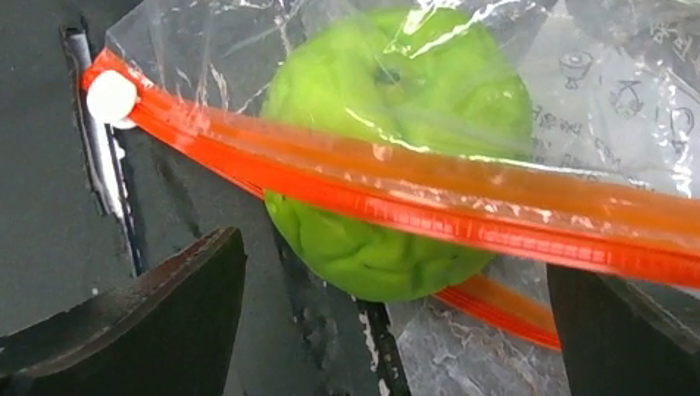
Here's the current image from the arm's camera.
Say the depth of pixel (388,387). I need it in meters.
0.180 meters

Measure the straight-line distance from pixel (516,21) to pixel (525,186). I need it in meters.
0.081 meters

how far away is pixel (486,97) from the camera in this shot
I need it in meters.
0.134 meters

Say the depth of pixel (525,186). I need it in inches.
4.5 inches

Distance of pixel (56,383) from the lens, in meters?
0.073 meters

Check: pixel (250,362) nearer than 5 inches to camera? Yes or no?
No

